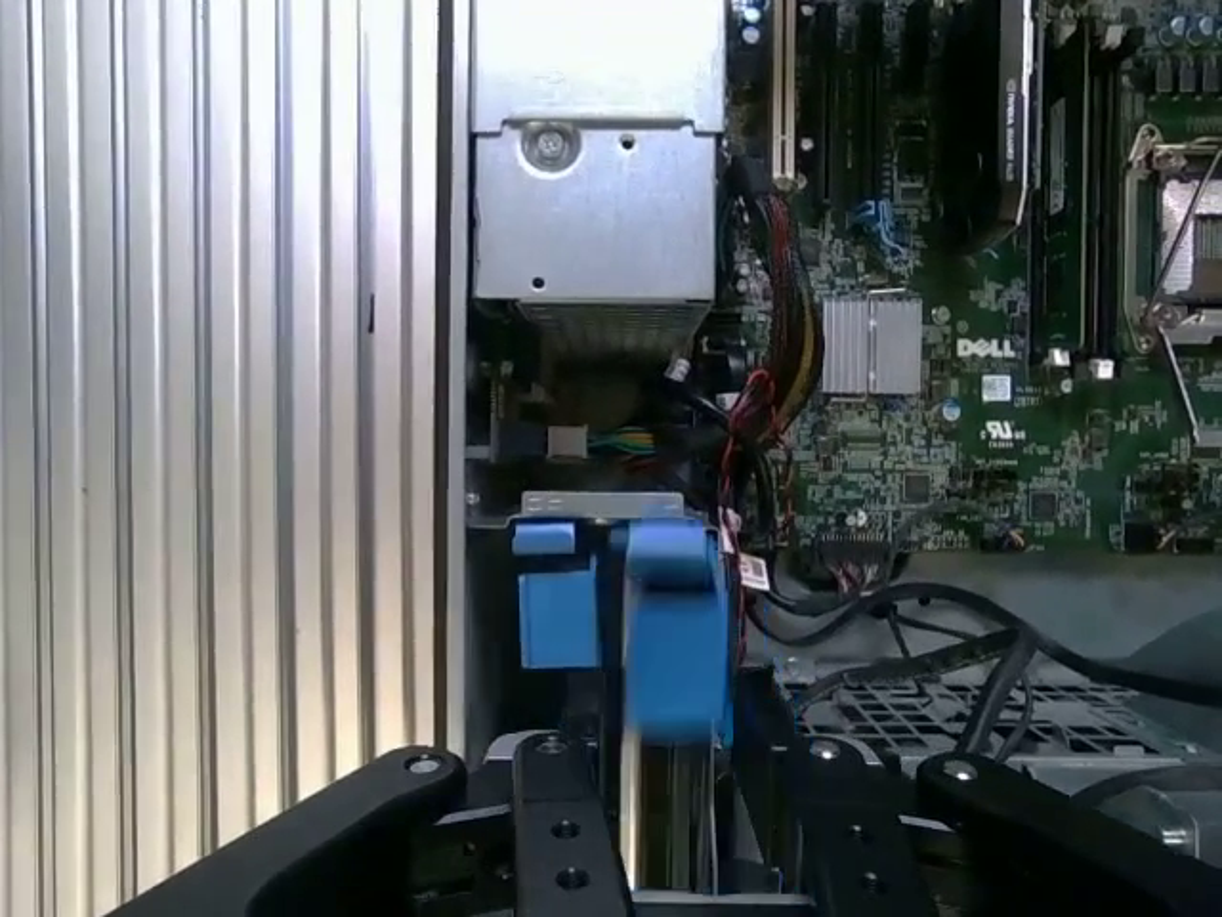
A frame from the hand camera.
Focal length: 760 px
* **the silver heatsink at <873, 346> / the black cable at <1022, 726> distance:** 163 millimetres
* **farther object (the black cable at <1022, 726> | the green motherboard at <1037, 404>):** the green motherboard
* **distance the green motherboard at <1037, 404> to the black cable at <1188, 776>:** 165 millimetres
